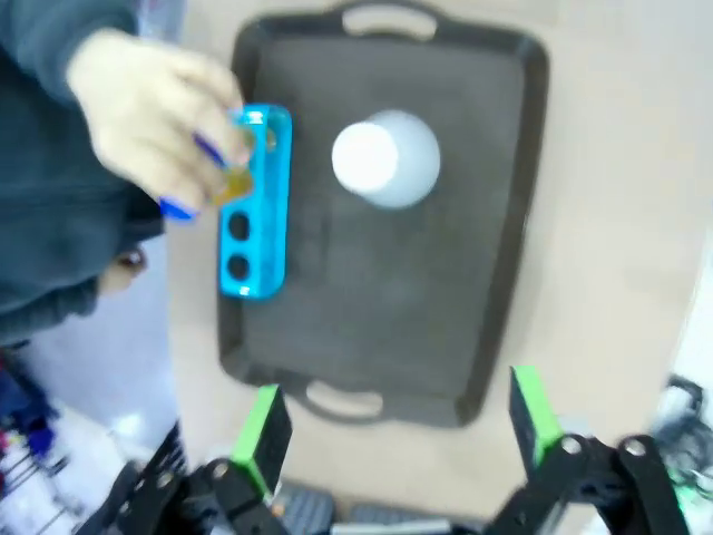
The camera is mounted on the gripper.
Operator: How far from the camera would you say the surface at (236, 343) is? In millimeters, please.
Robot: 436 mm
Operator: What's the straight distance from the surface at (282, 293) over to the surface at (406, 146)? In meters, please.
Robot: 0.215 m
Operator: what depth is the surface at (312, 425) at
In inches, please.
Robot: 18.1 in
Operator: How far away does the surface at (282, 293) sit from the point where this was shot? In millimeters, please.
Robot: 415 mm
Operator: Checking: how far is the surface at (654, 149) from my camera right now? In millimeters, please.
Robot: 302 mm
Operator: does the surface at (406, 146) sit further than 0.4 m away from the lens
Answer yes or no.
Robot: no
